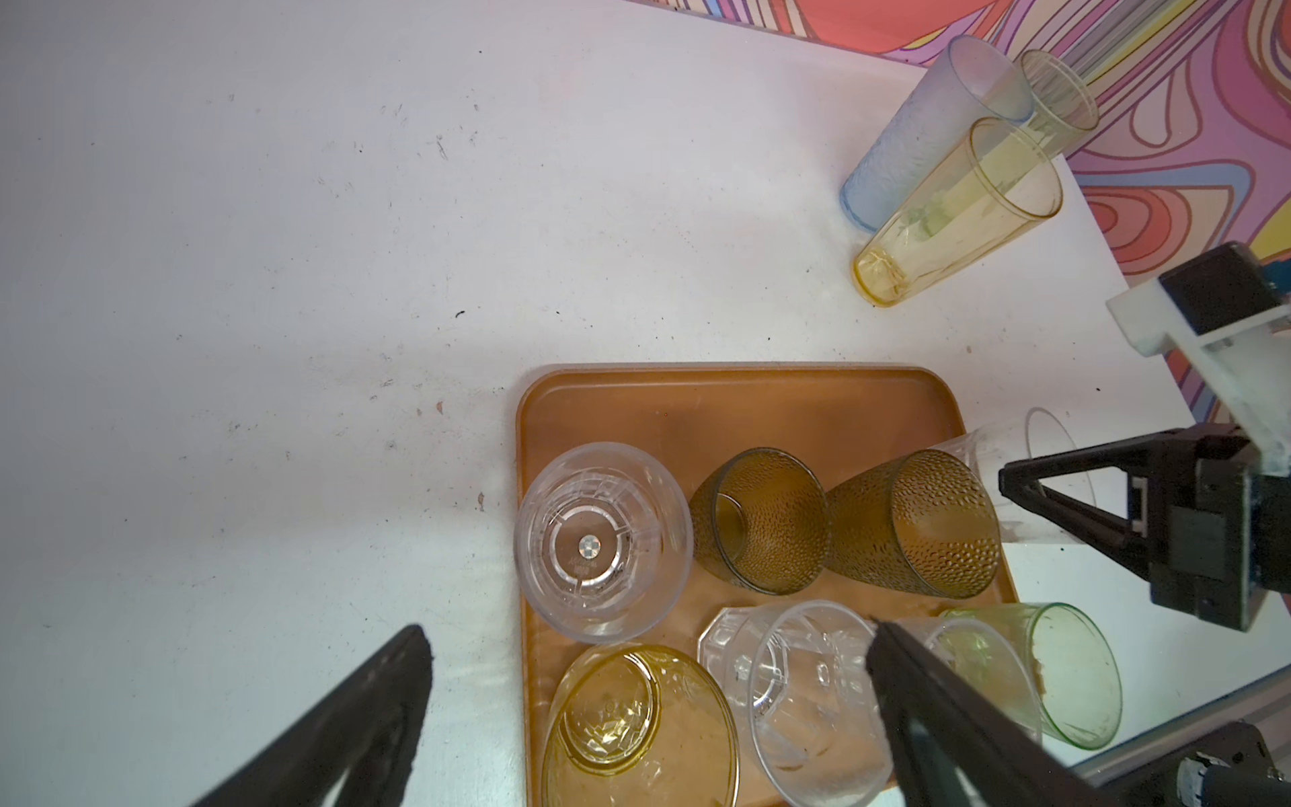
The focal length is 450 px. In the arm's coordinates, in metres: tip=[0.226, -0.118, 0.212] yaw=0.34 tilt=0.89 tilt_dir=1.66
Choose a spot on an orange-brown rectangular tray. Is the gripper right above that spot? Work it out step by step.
Orange-brown rectangular tray: at (849, 415)
Going straight down, the gripper lands at: (568, 623)
Offset right in the image: about 0.238 m
Offset up in the image: about 0.140 m
Image right, in the arm's axes = (cos(yaw), sin(yaw)) = (cos(0.34), sin(0.34)) = (0.943, 0.333)
Image up, in the arm's axes = (-sin(yaw), cos(yaw)) = (-0.333, 0.943)
Move = offset right * image right + offset up * image up = 0.238 * (0.943, 0.333) + 0.140 * (-0.333, 0.943) = (0.178, 0.211) m
New position = tip + move = (0.226, -0.118) + (0.178, 0.211) = (0.404, 0.093) m
Distance to move = sqrt(0.178^2 + 0.211^2) = 0.276 m
Lined up (within 0.02 m)? 0.276 >= 0.02, so no
